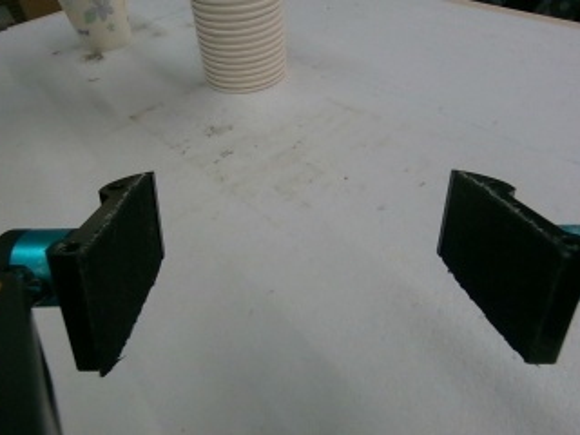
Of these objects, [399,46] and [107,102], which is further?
[399,46]

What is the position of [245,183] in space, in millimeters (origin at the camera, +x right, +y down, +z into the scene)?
(-28, -21, 244)

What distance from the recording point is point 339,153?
0.262 m

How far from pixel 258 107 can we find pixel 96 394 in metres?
0.225

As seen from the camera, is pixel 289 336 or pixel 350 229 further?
pixel 350 229

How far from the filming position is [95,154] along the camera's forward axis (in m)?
0.275

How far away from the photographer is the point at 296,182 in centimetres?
24.3

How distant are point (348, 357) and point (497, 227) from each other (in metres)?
0.097

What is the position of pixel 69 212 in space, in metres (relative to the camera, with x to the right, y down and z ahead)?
(-0.135, -0.003, 0.233)

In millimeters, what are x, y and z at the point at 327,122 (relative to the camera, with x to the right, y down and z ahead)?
(27, -69, 287)

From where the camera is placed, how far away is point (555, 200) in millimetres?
223

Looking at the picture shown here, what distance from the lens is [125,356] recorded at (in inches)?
6.64

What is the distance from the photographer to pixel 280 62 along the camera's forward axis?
1.074ft

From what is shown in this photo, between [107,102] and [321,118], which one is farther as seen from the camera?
[107,102]

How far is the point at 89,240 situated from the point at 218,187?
0.563 feet

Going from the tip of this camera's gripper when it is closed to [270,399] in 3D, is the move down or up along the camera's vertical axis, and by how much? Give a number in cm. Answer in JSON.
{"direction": "down", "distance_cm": 6.5}

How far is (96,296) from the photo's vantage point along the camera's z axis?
73 millimetres

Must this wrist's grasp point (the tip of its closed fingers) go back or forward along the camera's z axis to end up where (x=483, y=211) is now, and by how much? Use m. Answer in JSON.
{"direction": "back", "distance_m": 0.019}

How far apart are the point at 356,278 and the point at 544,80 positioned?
0.801ft

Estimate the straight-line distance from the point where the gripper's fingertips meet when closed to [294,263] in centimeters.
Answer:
8.9

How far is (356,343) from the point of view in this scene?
0.557 feet

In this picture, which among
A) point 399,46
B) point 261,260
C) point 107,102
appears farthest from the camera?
point 399,46

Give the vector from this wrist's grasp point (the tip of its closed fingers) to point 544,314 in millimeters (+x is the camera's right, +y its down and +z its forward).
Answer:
(45, 12, -36)

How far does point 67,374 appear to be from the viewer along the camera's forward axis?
0.164 metres

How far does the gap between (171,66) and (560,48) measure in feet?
1.136

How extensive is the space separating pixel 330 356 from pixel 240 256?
6.9cm

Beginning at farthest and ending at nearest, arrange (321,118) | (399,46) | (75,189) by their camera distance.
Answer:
(399,46)
(321,118)
(75,189)
